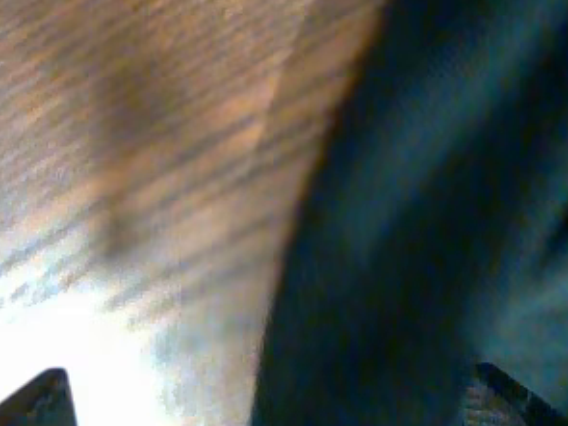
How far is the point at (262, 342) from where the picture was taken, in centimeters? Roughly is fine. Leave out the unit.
12

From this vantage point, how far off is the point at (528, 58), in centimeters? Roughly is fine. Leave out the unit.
10

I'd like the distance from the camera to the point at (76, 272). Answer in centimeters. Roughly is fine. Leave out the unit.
11

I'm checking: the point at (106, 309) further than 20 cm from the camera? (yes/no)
no

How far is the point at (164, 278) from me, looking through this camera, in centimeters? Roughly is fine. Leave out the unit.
11

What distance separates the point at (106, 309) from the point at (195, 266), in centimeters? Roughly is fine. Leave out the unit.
2

